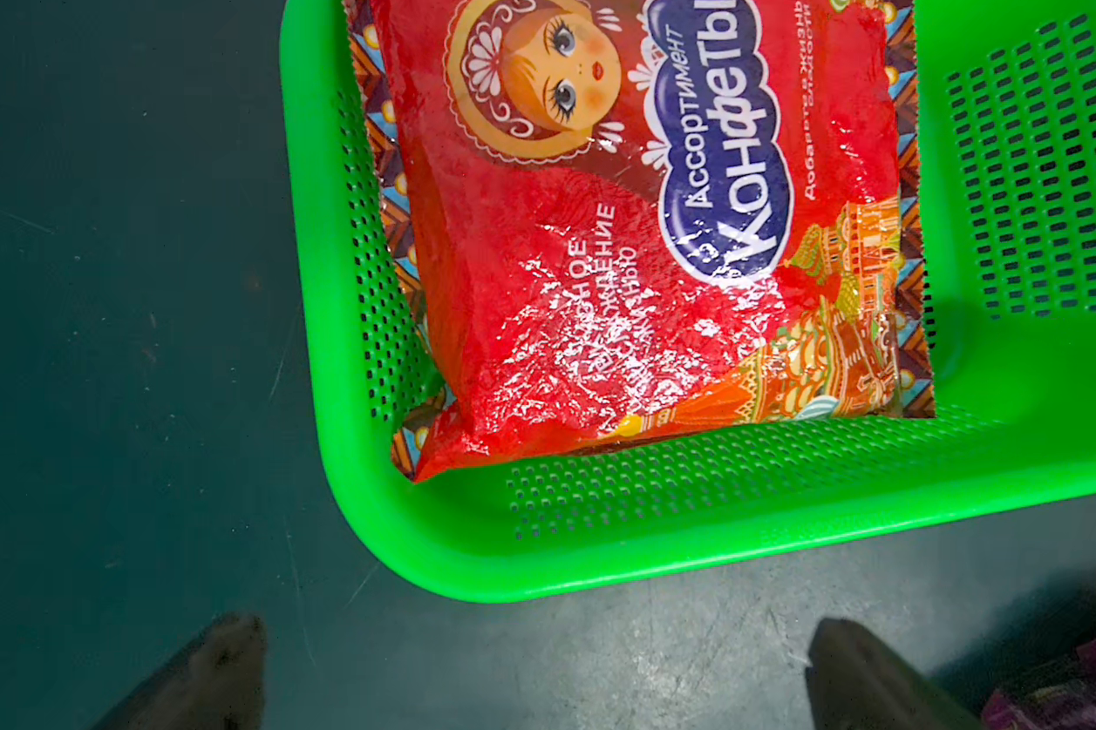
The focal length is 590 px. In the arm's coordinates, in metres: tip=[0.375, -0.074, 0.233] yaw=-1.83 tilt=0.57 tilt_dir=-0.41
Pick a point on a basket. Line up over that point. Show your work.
Basket: at (1066, 319)
Spot straight below the gripper: (506, 490)
Error right in the picture ≈ 0.275 m
Error up in the picture ≈ 0.069 m
Picture right, in the arm's axes = (cos(yaw), sin(yaw)) = (cos(-1.83), sin(-1.83)) = (-0.256, -0.967)
Picture up, in the arm's axes = (-sin(yaw), cos(yaw)) = (0.967, -0.256)
Move = error right × picture right + error up × picture up = 0.275 × (-0.256, -0.967) + 0.069 × (0.967, -0.256) = (-0.004, -0.284) m
Goal = tip + move = (0.375, -0.074) + (-0.004, -0.284) = (0.371, -0.358) m
Length of the move = √((-0.004)² + (-0.284)²) = 0.284 m
Lined up already (within 0.02 m)? 0.284 ≥ 0.02, so no
